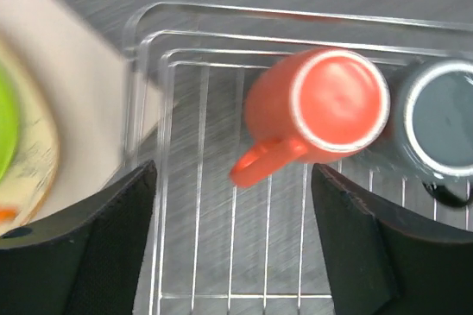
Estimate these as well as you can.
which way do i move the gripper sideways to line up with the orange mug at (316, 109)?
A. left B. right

B

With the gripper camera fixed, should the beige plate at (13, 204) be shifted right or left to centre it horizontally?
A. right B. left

A

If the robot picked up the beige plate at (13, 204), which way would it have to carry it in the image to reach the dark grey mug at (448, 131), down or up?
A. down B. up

B

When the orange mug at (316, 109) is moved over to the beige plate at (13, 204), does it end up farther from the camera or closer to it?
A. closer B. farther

B

